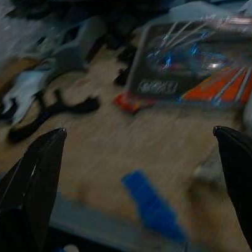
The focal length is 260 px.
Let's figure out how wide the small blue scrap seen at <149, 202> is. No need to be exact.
around 2 centimetres
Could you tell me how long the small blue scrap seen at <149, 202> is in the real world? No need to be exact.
around 5 centimetres
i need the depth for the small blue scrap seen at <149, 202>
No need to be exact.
around 16 centimetres
